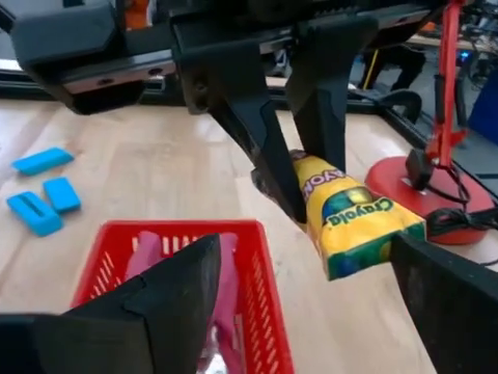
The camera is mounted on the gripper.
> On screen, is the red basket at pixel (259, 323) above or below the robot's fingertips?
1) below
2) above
1)
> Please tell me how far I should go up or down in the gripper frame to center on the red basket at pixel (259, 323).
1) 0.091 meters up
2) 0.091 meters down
2)
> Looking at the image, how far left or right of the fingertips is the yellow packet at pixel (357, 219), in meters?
0.015 meters right
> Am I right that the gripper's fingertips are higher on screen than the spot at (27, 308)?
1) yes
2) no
1)
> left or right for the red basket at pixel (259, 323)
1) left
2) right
1)
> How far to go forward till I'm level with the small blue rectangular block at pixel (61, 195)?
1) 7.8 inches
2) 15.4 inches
1)
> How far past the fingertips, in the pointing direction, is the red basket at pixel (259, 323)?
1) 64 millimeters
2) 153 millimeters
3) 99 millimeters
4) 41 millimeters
1)
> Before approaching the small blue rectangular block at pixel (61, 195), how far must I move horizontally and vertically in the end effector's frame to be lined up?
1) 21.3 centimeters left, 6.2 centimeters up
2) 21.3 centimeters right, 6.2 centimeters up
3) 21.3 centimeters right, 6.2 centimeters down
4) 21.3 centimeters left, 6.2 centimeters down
4)
